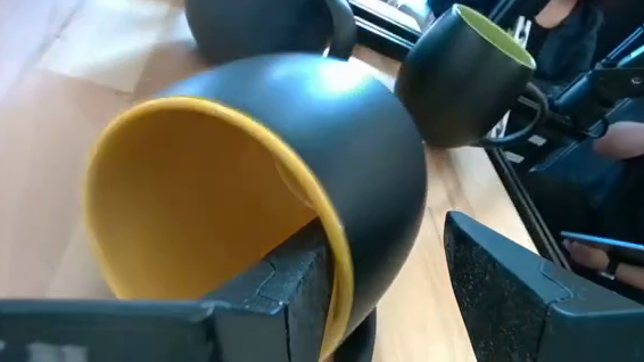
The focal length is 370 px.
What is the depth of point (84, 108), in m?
0.185
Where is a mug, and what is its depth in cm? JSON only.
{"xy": [274, 145], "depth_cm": 8.6}
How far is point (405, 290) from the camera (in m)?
0.212
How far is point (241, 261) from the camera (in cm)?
15.2
